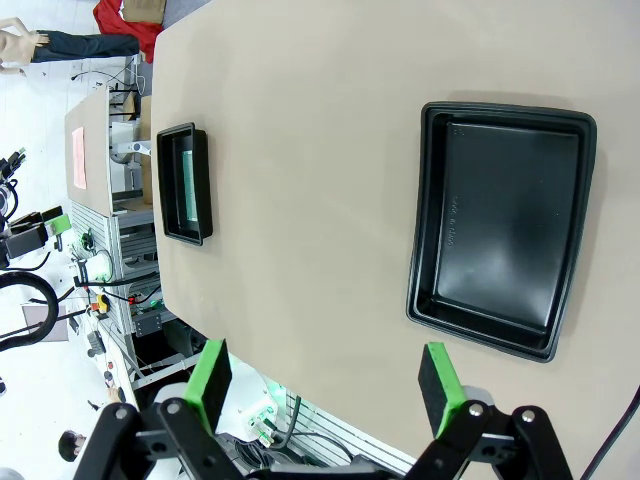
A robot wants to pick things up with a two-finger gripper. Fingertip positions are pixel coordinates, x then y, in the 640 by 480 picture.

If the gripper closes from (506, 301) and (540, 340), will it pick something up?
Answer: No

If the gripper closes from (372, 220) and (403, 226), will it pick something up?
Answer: No

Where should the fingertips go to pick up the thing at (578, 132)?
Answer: [[543, 241], [600, 256]]

